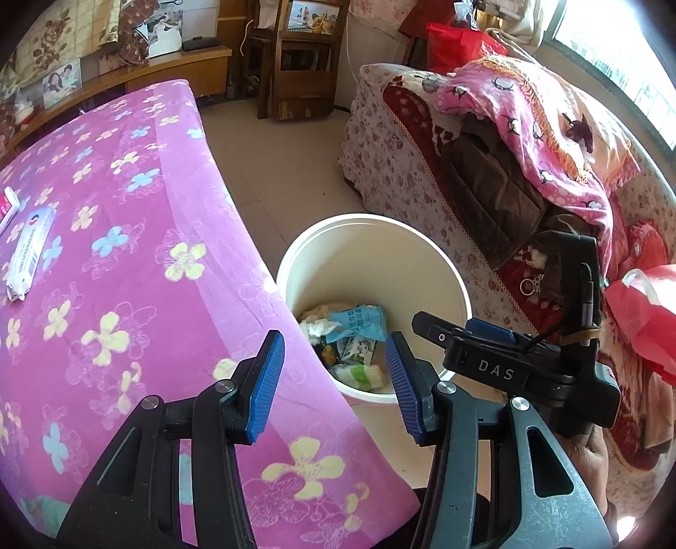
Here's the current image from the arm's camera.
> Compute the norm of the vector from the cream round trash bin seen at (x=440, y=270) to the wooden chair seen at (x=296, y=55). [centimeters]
147.0
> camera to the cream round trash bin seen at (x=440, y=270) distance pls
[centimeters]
37.6
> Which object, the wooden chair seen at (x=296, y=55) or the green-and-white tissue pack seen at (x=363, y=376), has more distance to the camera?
wooden chair
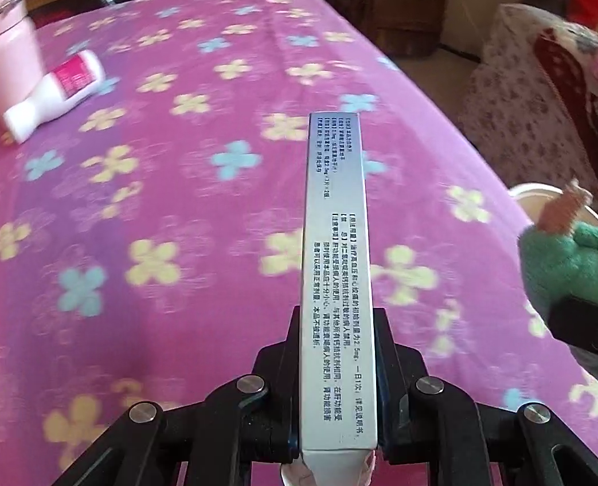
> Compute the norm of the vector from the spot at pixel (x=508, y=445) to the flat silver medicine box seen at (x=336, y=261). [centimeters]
6.2
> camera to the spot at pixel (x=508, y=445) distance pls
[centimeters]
5.7
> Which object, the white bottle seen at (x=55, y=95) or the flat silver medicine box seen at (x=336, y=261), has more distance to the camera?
white bottle
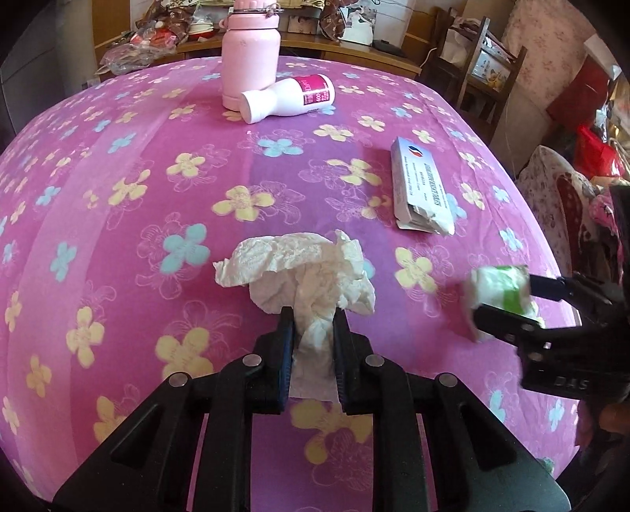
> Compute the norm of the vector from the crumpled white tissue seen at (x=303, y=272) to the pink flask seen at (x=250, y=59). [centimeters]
24.2
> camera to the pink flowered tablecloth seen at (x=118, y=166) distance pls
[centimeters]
18.1
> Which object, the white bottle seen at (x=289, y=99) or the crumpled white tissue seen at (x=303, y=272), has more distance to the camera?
white bottle
